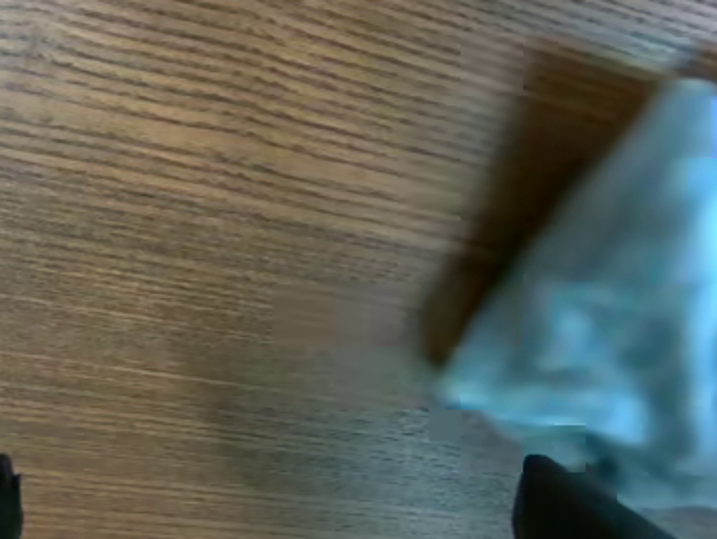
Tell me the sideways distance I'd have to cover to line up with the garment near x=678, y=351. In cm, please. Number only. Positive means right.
9.5
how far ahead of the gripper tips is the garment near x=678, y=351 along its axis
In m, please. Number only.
0.053
